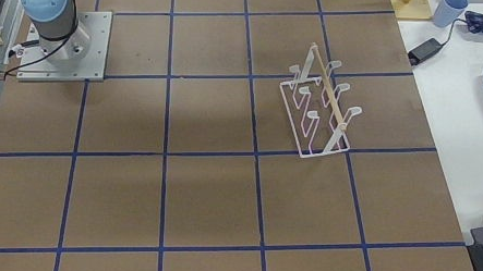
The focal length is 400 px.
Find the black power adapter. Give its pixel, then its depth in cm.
(423, 51), 128.4 cm
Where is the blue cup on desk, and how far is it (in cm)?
(453, 3), 130.6 cm
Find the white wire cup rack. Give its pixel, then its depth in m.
(312, 95), 1.145 m
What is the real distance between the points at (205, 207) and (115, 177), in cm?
24.6
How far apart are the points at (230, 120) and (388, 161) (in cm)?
42.7
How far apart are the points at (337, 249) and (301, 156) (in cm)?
24.1
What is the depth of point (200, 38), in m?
1.25
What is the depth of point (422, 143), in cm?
106.7
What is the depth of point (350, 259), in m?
0.93
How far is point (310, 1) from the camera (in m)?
1.32
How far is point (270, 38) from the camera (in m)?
1.25
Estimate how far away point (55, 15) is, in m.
1.04
